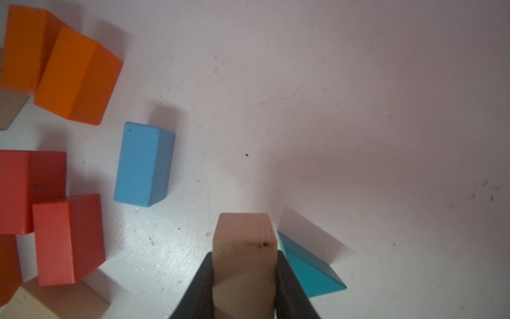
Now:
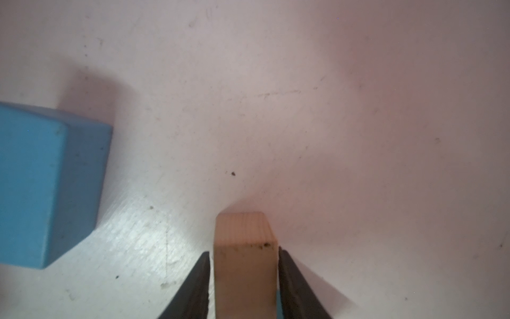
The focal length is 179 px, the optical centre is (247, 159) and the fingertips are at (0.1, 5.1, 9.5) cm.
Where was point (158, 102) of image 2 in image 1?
[199, 116]
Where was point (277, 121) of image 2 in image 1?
[271, 118]
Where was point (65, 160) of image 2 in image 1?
[158, 148]
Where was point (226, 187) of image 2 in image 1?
[243, 164]
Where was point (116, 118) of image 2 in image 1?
[177, 128]
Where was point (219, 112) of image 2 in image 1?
[234, 118]
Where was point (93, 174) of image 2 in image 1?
[168, 159]
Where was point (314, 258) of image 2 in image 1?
[311, 211]
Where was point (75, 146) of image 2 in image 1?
[161, 141]
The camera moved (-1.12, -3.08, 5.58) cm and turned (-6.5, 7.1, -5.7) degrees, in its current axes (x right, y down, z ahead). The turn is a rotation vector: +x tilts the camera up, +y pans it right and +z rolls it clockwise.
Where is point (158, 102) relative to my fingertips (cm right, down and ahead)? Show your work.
In image 1: (199, 116)
Lens distortion: small
With the camera's turn undone = (199, 116) rotated by (6.5, -7.1, 5.7) degrees = (178, 85)
Shift in x = 178 - 158 = 20 px
Pixels from centre = 178 - 247 = -69 px
Depth = (focal length × move right - pixels from centre × move ahead) / shift = (179 × (-1.12) - (-69) × 5.58) / 20 = (-200.48 - (-385.02)) / 20 = 184.54 / 20 = 9.2 cm
Right of the camera ≈ -4.6 cm
Down from the camera ≈ -2.7 cm
From the fingertips = (right, down, depth) - fingertips = (-4.6, -2.7, 9.2) - (0.1, 5.1, 9.5) = (-4.7, -7.8, -0.3) cm
Would the fingertips close on that exact spot? no
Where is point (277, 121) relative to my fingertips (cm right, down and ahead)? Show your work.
In image 1: (271, 118)
Lens distortion: small
With the camera's turn undone = (271, 118) rotated by (6.5, -7.1, 5.7) degrees = (254, 98)
Shift in x = 254 - 277 = -23 px
Pixels from centre = 254 - 247 = 7 px
Depth = (focal length × move right - pixels from centre × move ahead) / shift = (179 × (-1.12) - 7 × 5.58) / (-23) = (-200.48 - 39.06) / (-23) = -239.54 / (-23) = 10.4 cm
Right of the camera = (x - centre x) × depth / focal length = (277 - 247) × 10.4 / 179 = 1.7 cm
Down from the camera = (y - centre y) × depth / focal length = (121 - 159) × 10.4 / 179 = -2.2 cm
From the fingertips = (right, down, depth) - fingertips = (1.7, -2.2, 10.4) - (0.1, 5.1, 9.5) = (1.6, -7.3, 0.9) cm
Would the fingertips close on that exact spot? no
